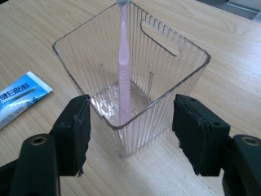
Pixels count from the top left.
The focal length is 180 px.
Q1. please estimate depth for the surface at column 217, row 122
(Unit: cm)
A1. It's 7.6 cm away.

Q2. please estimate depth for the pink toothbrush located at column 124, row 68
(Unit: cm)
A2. It's 18.3 cm away.

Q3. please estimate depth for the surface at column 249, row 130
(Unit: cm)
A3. It's 22.5 cm away.

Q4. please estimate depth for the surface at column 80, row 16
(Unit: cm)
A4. It's 36.1 cm away.

